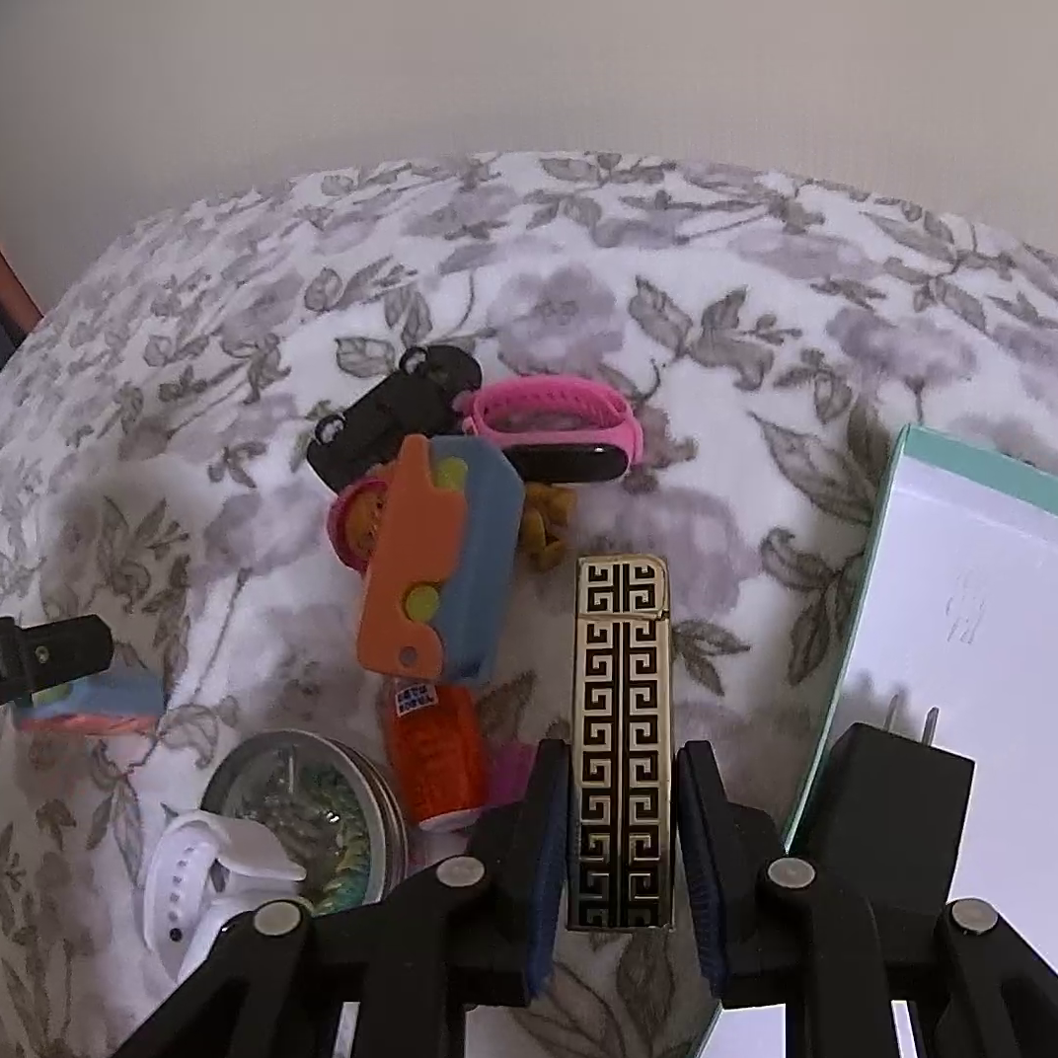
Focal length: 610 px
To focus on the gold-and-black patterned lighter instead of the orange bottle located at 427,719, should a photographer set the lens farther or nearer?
nearer
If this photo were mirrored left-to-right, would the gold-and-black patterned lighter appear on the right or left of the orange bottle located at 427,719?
left
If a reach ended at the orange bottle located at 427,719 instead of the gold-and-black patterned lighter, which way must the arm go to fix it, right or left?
right
